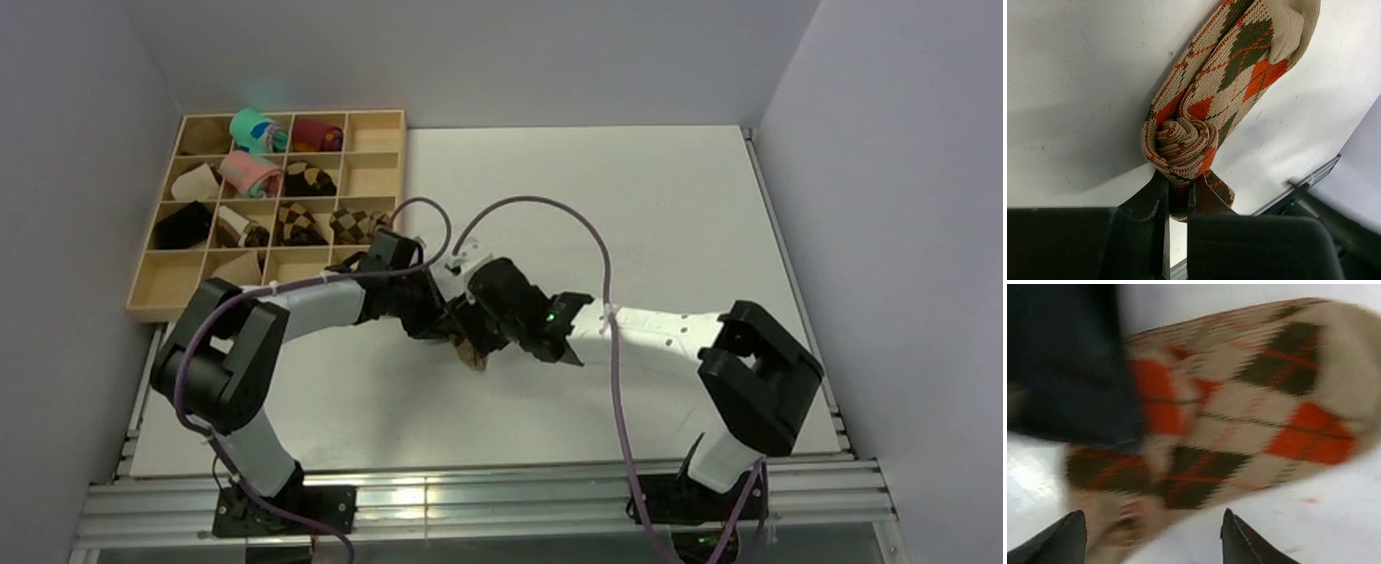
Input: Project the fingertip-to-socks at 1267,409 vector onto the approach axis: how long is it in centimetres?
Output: ~6.7 centimeters
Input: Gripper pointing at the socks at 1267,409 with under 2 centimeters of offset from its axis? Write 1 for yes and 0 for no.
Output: 0
